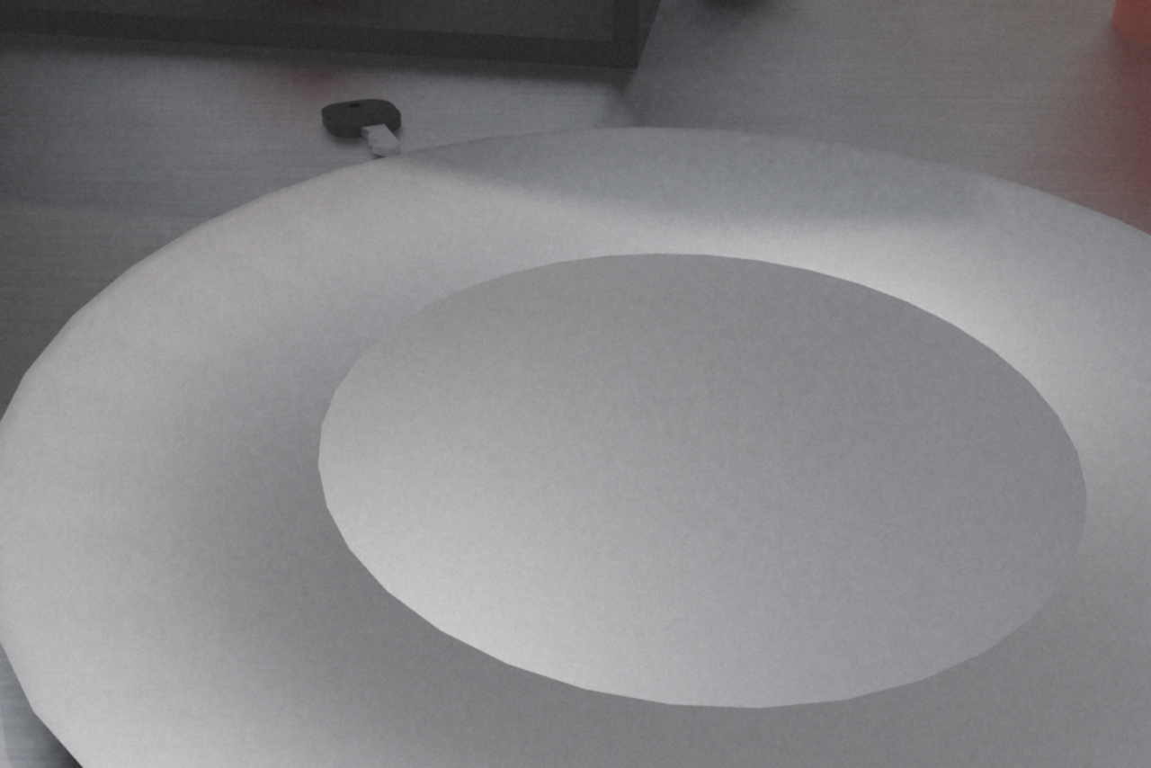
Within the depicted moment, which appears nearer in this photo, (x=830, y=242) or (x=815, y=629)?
(x=815, y=629)

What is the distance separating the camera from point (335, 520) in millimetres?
196

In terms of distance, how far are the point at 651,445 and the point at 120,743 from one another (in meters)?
0.11

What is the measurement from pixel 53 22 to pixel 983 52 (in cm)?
35.0

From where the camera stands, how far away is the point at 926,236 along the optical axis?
276 mm

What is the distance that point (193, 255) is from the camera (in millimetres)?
252

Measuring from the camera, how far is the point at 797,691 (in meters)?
0.17

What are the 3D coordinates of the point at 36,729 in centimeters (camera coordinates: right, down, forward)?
(-7.6, 4.9, 16.3)

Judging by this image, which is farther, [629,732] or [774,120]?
[774,120]

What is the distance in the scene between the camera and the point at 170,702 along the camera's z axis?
0.15 meters

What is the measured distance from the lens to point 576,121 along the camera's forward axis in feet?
1.20

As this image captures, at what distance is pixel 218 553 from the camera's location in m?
0.18

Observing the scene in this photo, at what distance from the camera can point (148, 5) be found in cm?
44.0

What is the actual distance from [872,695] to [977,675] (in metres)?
0.02

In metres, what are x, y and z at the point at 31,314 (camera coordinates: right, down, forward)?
(-0.123, -0.016, 0.261)

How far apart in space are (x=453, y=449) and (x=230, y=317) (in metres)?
0.06

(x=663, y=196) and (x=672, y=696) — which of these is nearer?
(x=672, y=696)
